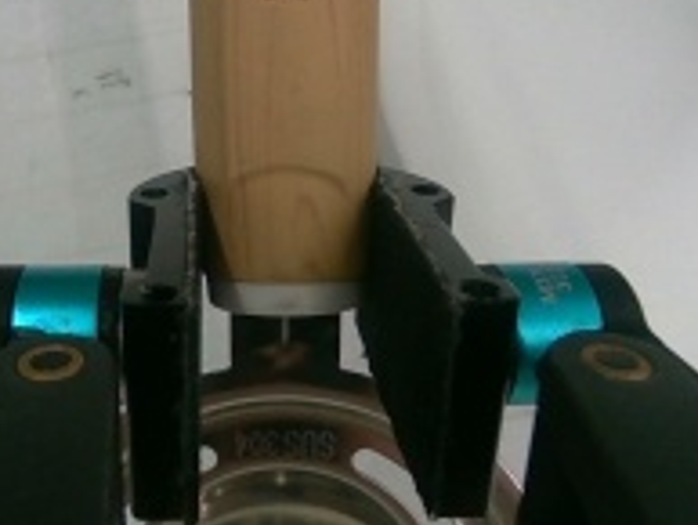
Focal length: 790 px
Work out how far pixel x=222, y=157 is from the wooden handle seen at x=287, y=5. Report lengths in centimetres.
roughly 2.0 centimetres
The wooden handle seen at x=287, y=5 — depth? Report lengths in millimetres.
Roughly 91 millimetres.
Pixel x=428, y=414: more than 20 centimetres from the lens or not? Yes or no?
no
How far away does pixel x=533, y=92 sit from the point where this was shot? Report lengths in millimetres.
That's 202 millimetres.
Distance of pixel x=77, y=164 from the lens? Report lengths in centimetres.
Roughly 18.9 centimetres from the viewpoint.
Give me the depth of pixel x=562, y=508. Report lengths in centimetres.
Looks like 7.1 centimetres.
